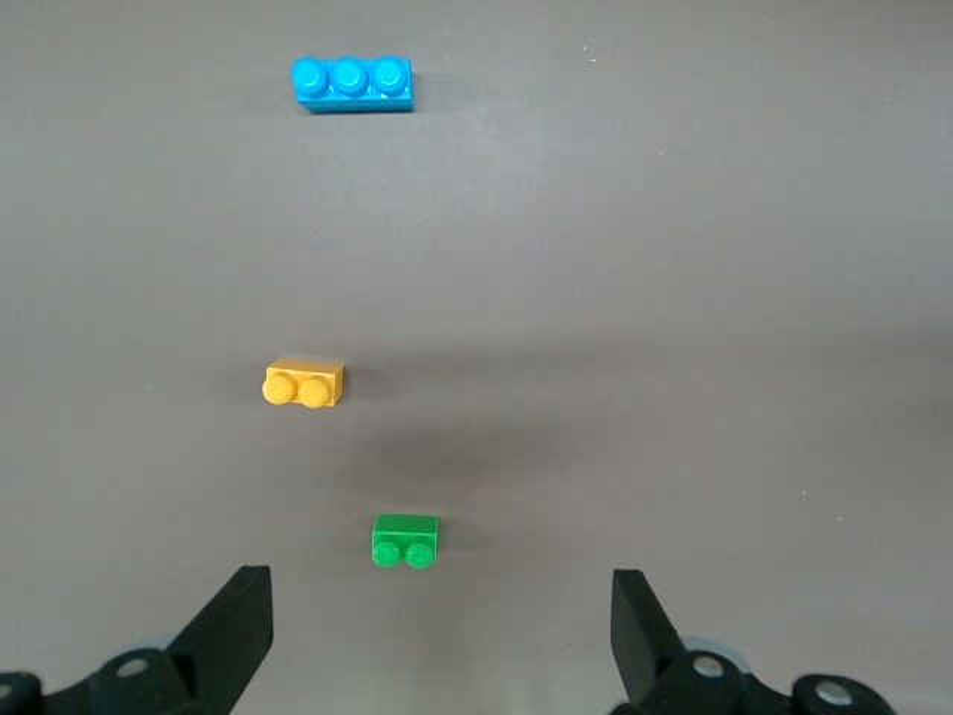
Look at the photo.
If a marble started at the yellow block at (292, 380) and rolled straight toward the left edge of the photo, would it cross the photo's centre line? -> no
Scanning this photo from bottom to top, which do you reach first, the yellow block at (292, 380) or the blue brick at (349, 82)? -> the yellow block
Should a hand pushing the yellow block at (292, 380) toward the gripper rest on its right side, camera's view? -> no
